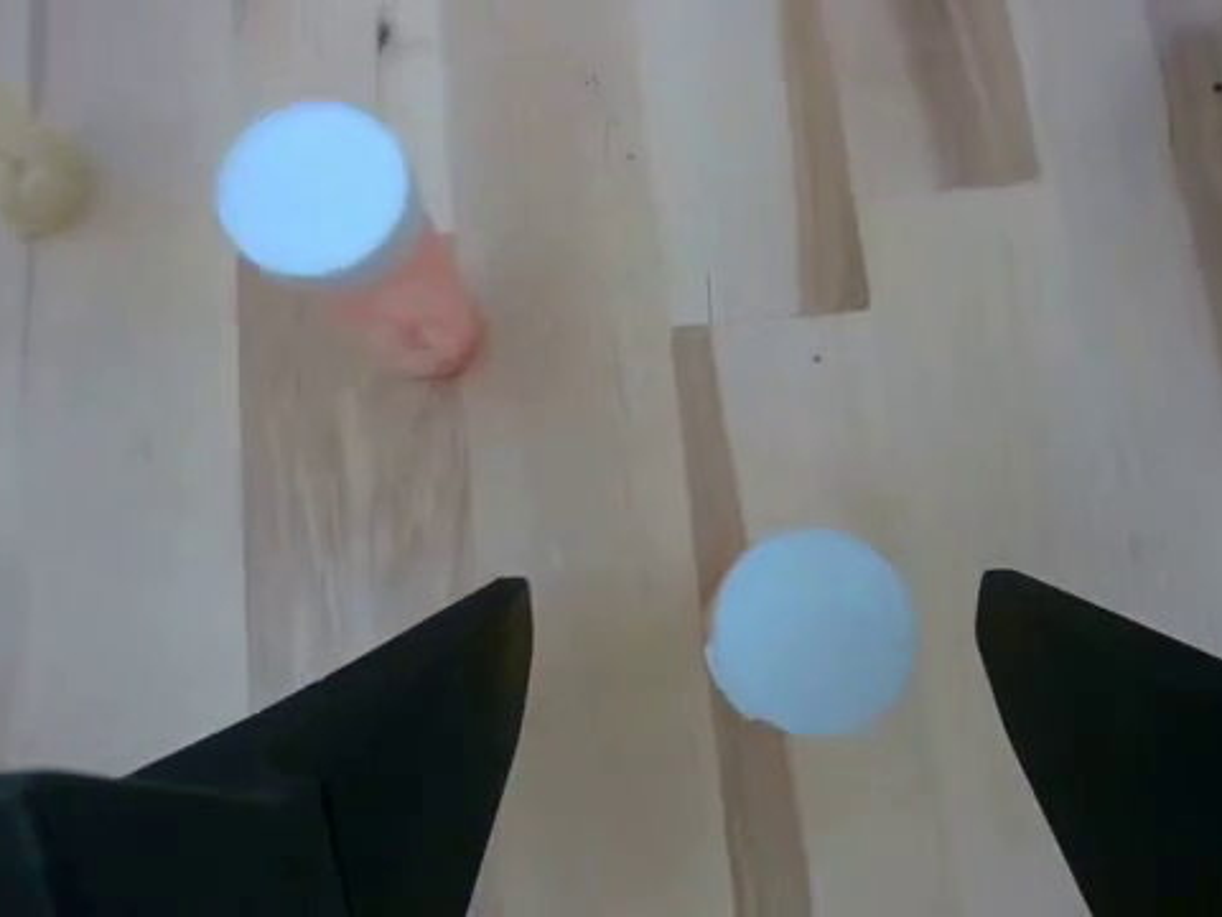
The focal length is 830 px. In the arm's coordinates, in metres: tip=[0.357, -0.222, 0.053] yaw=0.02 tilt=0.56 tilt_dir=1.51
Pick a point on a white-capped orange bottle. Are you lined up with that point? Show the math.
White-capped orange bottle: pixel (813, 632)
Where the gripper would land: (751, 610)
Error right in the picture ≈ 0.008 m
Error up in the picture ≈ -0.003 m
Picture right, in the arm's axes = (cos(yaw), sin(yaw)) = (cos(0.02), sin(0.02)) = (1.000, 0.020)
Picture up, in the arm's axes = (-sin(yaw), cos(yaw)) = (-0.020, 1.000)
Move = error right × picture right + error up × picture up = 0.008 × (1.000, 0.020) + (-0.003) × (-0.020, 1.000) = (0.008, -0.003) m
Target = tip + move = (0.357, -0.222) + (0.008, -0.003) = (0.365, -0.225) m
Length of the move = √(0.008² + (-0.003)²) = 0.009 m
Lined up (within 0.02 m)? 0.009 < 0.02, so yes
